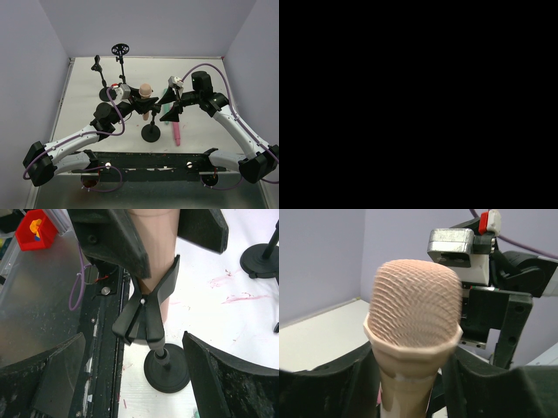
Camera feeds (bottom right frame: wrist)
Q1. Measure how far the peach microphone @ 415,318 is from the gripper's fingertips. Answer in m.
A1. 0.074

